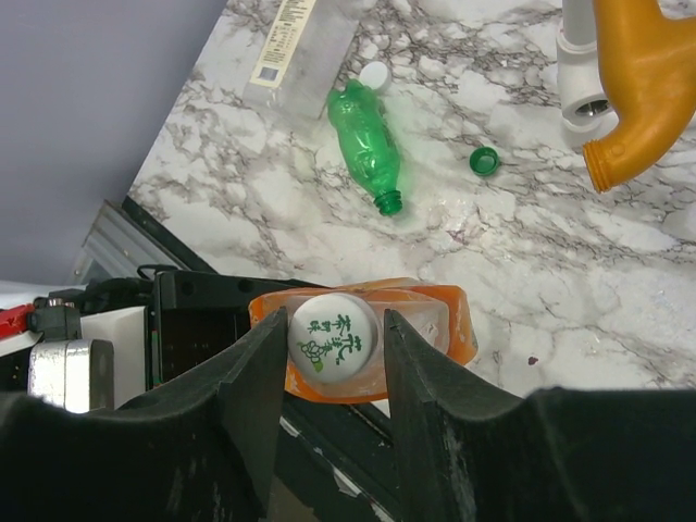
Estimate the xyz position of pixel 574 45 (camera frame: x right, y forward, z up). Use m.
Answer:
(0.144, 0.271, 0.141)

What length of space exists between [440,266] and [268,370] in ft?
1.238

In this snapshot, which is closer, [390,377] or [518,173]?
[390,377]

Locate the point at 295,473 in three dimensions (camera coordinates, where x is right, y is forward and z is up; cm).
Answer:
(-6.7, 50.9, -25.2)

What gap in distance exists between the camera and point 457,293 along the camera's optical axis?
0.201 meters

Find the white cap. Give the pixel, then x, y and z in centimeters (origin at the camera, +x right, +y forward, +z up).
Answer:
[335, 338], at (-0.5, 13.8, -2.4)

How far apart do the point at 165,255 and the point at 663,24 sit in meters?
0.652

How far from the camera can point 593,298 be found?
401 mm

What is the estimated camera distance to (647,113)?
0.143 metres

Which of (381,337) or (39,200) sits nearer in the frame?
(381,337)

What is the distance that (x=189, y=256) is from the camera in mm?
636

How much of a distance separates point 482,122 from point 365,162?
0.137 meters

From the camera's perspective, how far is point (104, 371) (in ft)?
0.634

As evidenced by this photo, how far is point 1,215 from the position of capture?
0.621 metres

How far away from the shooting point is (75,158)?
25.89 inches

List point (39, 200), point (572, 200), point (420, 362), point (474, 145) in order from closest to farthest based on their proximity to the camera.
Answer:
point (420, 362)
point (572, 200)
point (474, 145)
point (39, 200)

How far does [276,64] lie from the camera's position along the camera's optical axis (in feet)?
1.646

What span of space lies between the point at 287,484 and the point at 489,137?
46.7 centimetres
